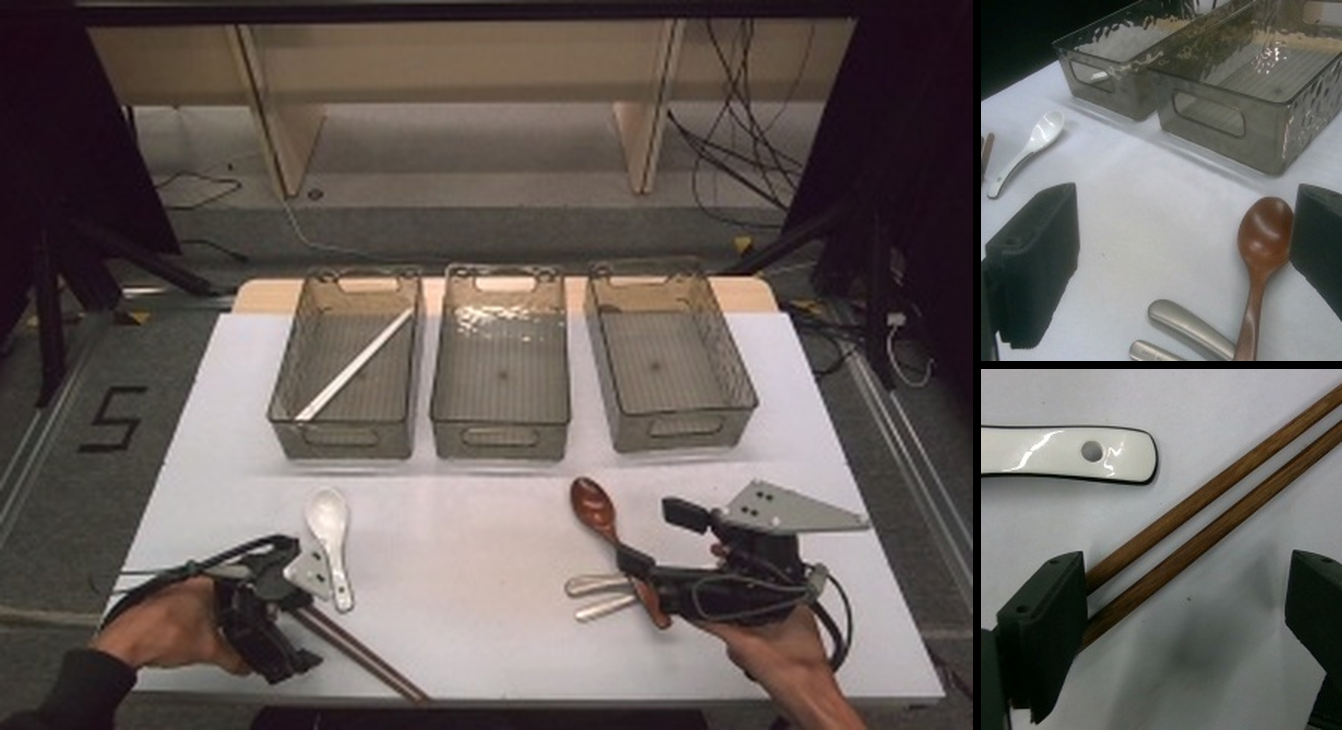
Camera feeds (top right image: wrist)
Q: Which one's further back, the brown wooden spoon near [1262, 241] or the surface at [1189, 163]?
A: The more distant is the surface at [1189, 163].
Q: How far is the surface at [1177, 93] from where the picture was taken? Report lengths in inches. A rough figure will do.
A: The camera is 13 inches from the surface at [1177, 93].
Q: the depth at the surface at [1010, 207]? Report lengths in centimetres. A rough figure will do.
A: The depth is 33 centimetres.
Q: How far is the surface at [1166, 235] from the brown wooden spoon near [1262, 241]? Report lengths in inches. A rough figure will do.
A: ~3 inches
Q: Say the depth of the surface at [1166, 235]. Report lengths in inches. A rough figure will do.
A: It's roughly 11 inches from the lens.
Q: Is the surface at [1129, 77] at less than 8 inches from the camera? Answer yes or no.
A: no
